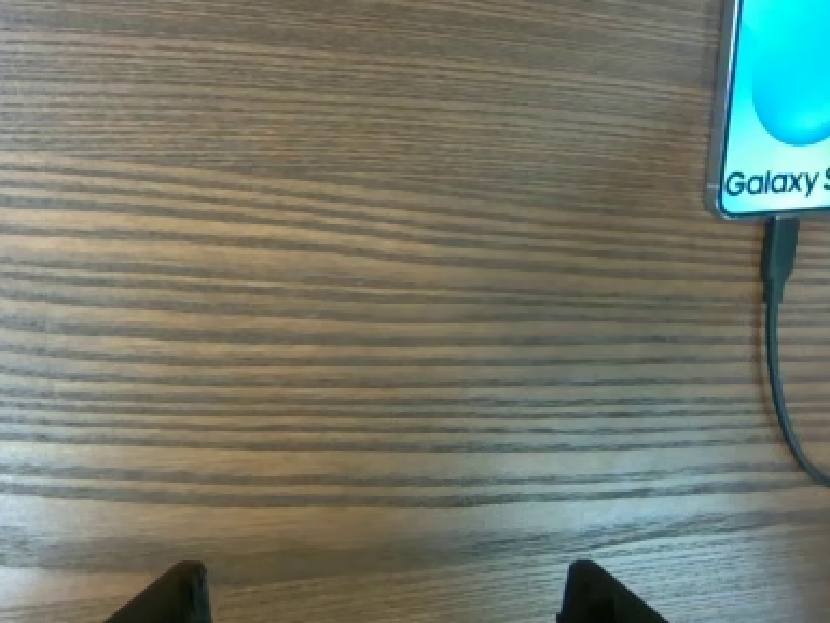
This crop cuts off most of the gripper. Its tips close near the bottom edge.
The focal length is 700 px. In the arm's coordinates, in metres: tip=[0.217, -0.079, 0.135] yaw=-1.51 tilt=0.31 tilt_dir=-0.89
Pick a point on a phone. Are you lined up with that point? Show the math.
Phone: pixel (809, 35)
Where the gripper would land: (274, 332)
Gap right in the picture ≈ 0.192 m
Gap up in the picture ≈ 0.100 m
Picture right, in the arm's axes = (cos(yaw), sin(yaw)) = (cos(-1.51), sin(-1.51)) = (0.061, -0.998)
Picture up, in the arm's axes = (-sin(yaw), cos(yaw)) = (0.998, 0.061)
Move = gap right × picture right + gap up × picture up = 0.192 × (0.061, -0.998) + 0.100 × (0.998, 0.061) = (0.112, -0.186) m
Goal = tip + move = (0.217, -0.079) + (0.112, -0.186) = (0.329, -0.265) m
Distance to move = √(0.112² + (-0.186)²) = 0.217 m
Lined up (within 0.02 m)? 0.217 ≥ 0.02, so no
